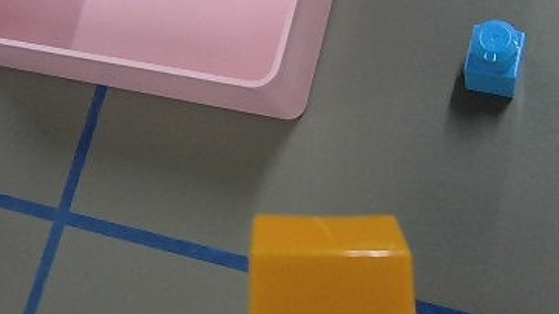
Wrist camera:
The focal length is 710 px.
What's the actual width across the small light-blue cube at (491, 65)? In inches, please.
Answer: ~1.2 in
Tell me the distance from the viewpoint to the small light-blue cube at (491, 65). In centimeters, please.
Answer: ~43.1 cm
